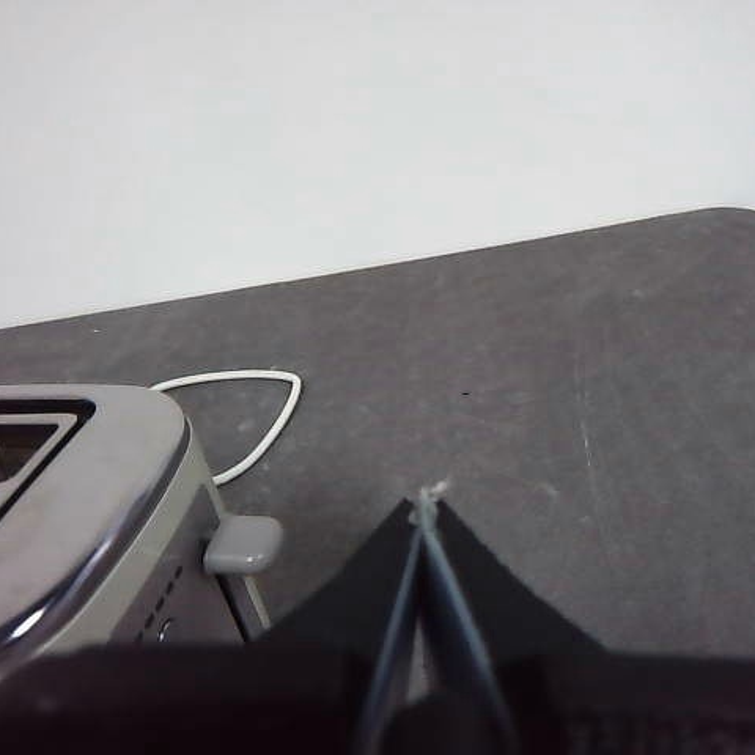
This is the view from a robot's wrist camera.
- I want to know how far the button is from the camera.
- 295 mm
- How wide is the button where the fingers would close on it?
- 31 mm
